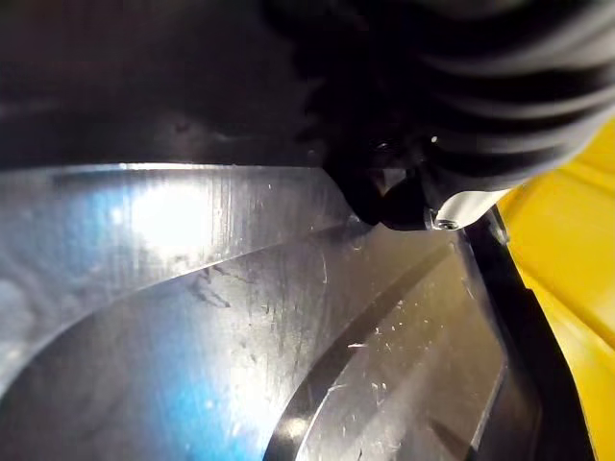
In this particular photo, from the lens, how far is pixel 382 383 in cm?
14.4

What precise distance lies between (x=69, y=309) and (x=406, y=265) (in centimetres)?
16.0

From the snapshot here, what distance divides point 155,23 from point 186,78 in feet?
0.06

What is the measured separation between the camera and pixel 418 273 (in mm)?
178

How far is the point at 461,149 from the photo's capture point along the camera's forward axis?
0.08 m

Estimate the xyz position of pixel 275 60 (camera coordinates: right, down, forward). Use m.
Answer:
(-0.011, -0.050, 0.080)

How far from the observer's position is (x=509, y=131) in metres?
0.07

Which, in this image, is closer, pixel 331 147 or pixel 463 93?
pixel 463 93

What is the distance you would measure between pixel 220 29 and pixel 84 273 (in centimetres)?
9.8

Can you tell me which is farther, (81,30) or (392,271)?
(392,271)

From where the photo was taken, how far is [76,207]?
0.11 meters

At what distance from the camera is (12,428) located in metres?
0.09

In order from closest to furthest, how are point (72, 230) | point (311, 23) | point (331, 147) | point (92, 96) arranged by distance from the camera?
point (311, 23), point (92, 96), point (72, 230), point (331, 147)

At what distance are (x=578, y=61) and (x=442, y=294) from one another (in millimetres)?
178

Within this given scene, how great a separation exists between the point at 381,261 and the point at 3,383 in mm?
151

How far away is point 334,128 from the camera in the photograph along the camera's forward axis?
0.451 ft

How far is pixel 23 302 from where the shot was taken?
0.09 meters

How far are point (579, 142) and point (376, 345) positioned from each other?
4.49 inches

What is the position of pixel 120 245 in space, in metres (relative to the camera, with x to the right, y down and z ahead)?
(-0.078, 0.002, 0.118)

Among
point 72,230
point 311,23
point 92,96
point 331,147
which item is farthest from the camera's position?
point 331,147

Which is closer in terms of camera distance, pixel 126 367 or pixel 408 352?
pixel 126 367

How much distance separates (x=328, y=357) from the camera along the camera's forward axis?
13.2 cm

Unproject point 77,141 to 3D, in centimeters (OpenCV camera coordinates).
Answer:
(-8.0, -3.3, 9.8)
